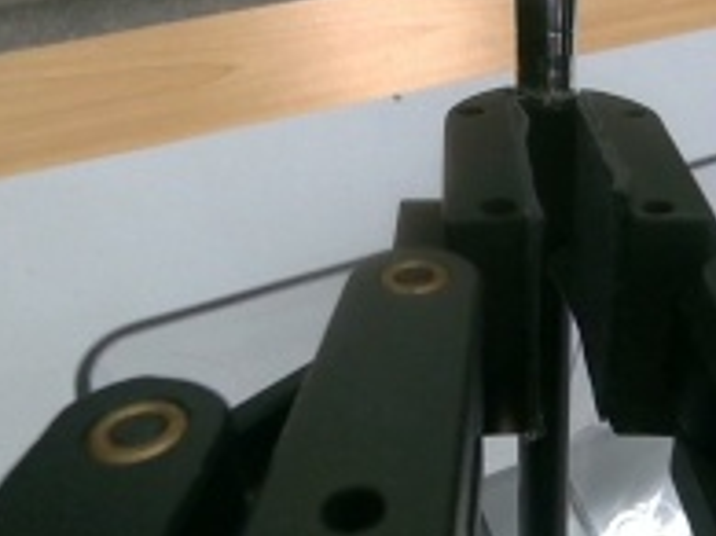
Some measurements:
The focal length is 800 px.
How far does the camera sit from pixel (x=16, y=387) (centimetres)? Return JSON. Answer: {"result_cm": 23.5}
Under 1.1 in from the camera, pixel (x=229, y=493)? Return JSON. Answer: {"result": false}
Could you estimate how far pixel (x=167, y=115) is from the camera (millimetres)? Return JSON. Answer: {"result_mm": 333}
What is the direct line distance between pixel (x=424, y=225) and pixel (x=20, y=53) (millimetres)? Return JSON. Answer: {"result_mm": 319}
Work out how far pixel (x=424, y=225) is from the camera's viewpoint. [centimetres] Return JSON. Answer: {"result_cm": 9.6}
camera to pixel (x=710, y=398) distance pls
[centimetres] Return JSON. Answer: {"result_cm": 7.8}
